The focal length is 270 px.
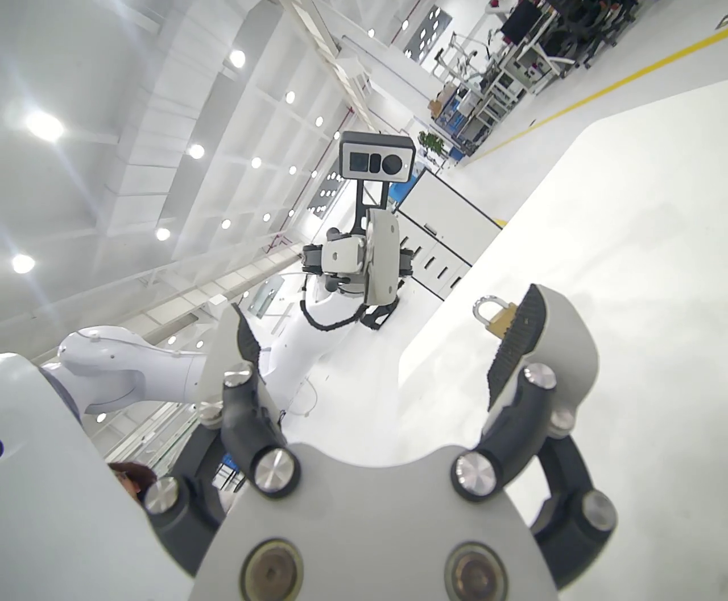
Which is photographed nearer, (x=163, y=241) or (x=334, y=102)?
(x=163, y=241)

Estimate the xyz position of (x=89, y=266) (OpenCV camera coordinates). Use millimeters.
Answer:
(-3562, -245, 3313)

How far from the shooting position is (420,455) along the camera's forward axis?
1.093 feet

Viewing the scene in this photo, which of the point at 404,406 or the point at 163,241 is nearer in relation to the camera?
the point at 404,406

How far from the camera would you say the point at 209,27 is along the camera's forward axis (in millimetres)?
2767

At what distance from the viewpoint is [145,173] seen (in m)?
3.25

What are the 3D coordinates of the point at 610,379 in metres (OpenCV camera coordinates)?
(0.180, 0.068, 0.184)

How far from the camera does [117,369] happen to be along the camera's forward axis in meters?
0.39

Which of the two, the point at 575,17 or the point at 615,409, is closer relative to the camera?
the point at 615,409

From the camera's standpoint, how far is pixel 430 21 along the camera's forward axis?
4.97 m

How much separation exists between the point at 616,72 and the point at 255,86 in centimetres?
425.7

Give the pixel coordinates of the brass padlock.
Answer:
[493,317]

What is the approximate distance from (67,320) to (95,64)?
3169 mm

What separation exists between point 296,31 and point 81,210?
12.413ft

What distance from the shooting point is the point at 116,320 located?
4.18 m

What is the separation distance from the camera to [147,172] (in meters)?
3.27

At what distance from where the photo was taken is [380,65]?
4.58 meters

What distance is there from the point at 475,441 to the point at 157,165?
443.0 cm
